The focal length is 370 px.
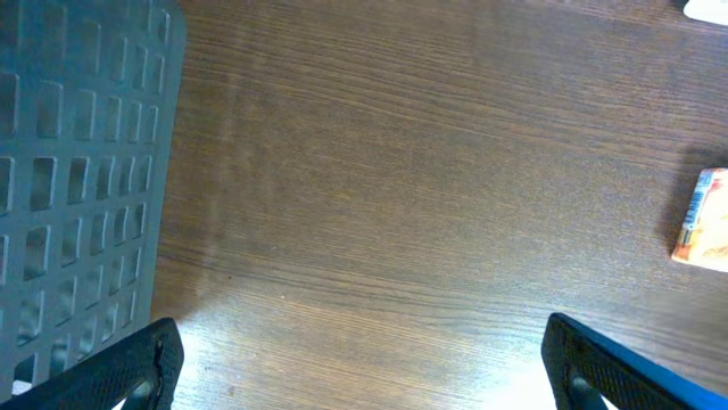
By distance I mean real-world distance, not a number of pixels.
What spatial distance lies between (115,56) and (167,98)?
0.077 metres

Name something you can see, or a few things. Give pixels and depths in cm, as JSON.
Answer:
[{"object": "orange carton", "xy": [708, 216], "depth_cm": 27.6}]

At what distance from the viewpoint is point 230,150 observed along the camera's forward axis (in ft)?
1.065

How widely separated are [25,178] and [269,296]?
0.200 m

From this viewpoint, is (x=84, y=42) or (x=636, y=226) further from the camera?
(x=636, y=226)

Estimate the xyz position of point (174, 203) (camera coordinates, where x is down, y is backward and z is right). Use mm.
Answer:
(-2, -333, -173)

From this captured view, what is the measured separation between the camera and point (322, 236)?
326 mm

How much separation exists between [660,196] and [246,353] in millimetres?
385

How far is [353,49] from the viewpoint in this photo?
308 mm

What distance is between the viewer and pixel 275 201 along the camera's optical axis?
32.6cm

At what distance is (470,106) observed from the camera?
306mm

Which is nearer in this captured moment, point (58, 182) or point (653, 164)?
point (58, 182)

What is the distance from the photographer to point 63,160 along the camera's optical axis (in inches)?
7.86

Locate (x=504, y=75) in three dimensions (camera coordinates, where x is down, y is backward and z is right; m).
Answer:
(-0.107, -0.301, 0.113)

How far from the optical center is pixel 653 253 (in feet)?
1.006

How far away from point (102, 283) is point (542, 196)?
342mm

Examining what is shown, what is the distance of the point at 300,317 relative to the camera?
33.5 cm

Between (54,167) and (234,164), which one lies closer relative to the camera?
(54,167)
